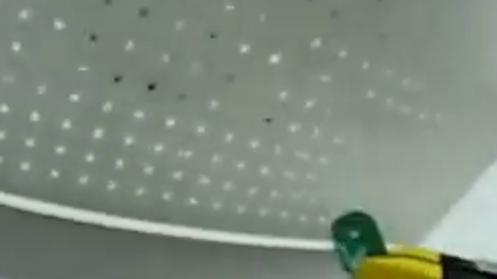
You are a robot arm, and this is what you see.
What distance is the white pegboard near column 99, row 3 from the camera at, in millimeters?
Approximately 243 mm.
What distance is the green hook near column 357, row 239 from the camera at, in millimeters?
Approximately 203 mm.
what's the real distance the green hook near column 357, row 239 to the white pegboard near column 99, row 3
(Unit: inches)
I get 8.2 in.
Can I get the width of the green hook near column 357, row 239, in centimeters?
Roughly 2.5 cm.
